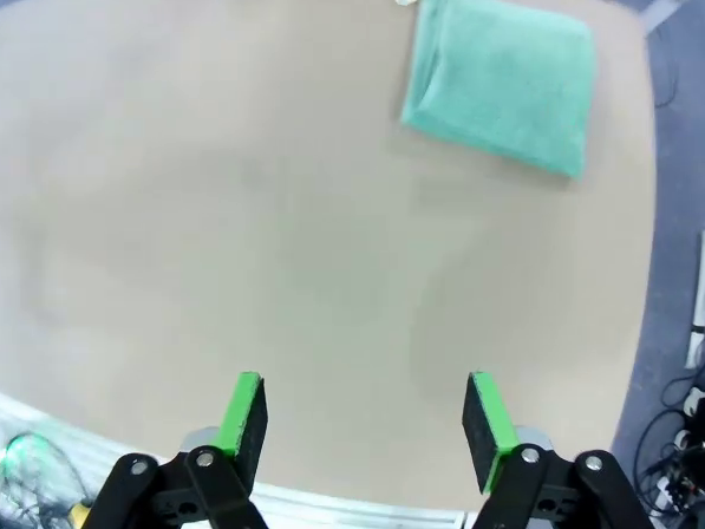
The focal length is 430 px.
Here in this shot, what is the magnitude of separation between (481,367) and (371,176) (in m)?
0.21

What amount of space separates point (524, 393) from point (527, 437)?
32.2cm

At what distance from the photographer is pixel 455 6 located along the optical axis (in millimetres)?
366

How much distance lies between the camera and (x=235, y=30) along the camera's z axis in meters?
0.40

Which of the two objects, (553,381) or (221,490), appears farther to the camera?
(553,381)

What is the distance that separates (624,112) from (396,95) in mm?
248

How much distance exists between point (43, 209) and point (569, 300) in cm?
59.8

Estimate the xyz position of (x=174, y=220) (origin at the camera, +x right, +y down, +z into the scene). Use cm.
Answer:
(-18.1, -4.6, 40.7)

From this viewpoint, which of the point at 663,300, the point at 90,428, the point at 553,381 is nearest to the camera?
the point at 553,381

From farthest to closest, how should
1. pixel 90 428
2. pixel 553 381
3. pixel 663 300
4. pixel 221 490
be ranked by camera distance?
1. pixel 663 300
2. pixel 90 428
3. pixel 553 381
4. pixel 221 490

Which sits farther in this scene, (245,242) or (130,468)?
(245,242)

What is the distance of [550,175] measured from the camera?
0.38 metres

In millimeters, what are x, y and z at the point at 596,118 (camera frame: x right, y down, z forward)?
(252, -152, 374)

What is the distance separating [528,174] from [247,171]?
10.67 inches

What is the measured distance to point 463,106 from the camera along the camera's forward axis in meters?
0.36

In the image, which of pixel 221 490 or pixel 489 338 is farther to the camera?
pixel 489 338

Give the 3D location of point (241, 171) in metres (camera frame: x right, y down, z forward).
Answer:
(-0.108, -0.091, 0.401)

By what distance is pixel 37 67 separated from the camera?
1.373 feet

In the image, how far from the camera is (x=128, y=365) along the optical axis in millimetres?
417

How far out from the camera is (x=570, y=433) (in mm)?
382

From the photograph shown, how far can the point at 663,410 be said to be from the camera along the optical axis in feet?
3.84

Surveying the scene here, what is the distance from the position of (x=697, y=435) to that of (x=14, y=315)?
1.84 meters

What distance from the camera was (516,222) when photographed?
383 millimetres
